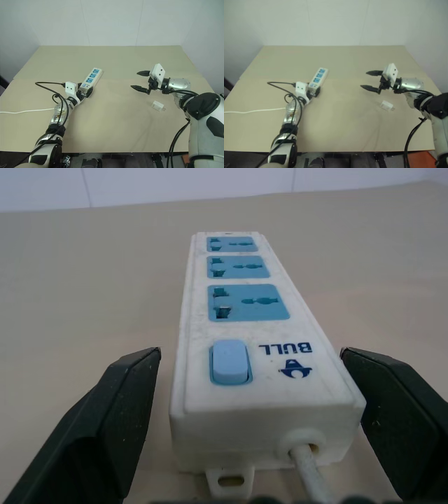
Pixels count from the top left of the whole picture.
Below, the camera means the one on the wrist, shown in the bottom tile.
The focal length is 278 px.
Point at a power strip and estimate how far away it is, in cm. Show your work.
Location: (263, 378)
Opposite edges: (175, 362), (347, 369)
Apparent size = sqrt((347 - 175)^2 + (369 - 362)^2) = 172 px
Actual size ≈ 5.3 cm
Depth = focal length * actual size / apparent size = 278 * 5.3 / 172 = 8.6 cm
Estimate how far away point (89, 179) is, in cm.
38.7
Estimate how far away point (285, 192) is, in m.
0.48
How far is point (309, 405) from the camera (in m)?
0.08
